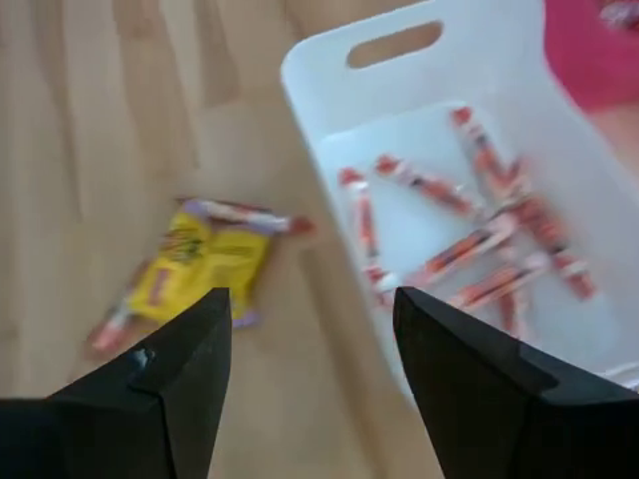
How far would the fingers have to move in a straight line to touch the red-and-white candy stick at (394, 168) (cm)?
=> approx. 17.7 centimeters
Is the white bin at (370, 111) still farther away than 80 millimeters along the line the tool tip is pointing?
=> yes
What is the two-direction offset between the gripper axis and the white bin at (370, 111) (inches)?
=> right: 1.8 inches, then up: 1.3 inches
